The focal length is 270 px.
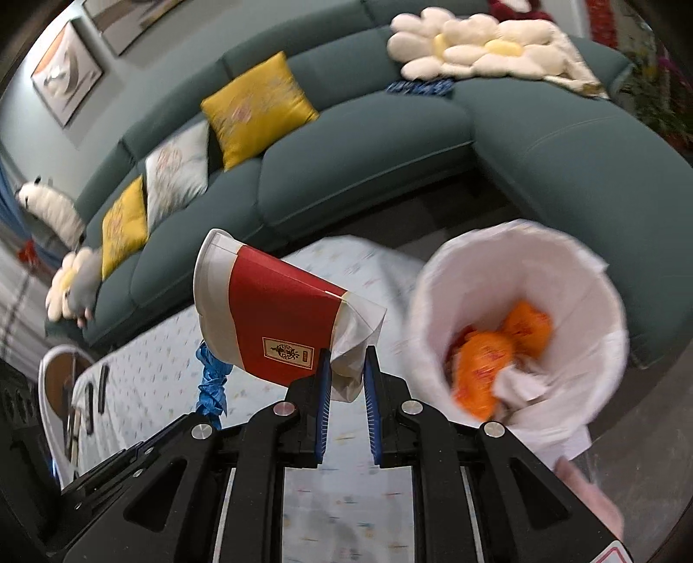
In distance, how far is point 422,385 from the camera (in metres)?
0.226

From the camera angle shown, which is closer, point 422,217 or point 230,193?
point 230,193

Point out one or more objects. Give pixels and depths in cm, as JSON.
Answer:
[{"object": "white-lined trash bin", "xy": [564, 276], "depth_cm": 27.0}]

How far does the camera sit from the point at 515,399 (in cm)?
29.1

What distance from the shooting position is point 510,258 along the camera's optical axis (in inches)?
12.35

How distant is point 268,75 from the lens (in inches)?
31.23

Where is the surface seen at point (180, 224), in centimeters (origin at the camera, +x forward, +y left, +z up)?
(87.1, 65.0, 26.0)

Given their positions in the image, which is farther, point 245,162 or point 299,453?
point 245,162

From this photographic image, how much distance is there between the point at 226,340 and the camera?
12.7cm

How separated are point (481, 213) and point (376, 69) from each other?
772 mm

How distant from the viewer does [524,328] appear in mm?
352

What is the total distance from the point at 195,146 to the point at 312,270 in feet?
3.235

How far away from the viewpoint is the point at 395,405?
8.3 cm

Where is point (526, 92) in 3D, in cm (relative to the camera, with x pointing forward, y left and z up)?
(53.4, -56.9, 63.4)

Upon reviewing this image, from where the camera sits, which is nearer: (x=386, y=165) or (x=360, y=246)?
(x=360, y=246)

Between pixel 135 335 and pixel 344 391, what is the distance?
1.390 metres

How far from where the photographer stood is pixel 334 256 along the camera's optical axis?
1.324ft

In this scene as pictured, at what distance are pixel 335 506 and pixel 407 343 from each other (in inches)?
7.55
